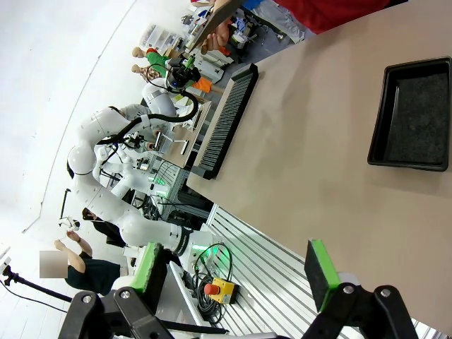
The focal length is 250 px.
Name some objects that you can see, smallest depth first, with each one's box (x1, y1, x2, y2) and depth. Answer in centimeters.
black plastic tray: [367, 56, 452, 172], 31.1 cm
black slatted rack: [191, 64, 258, 179], 98.4 cm

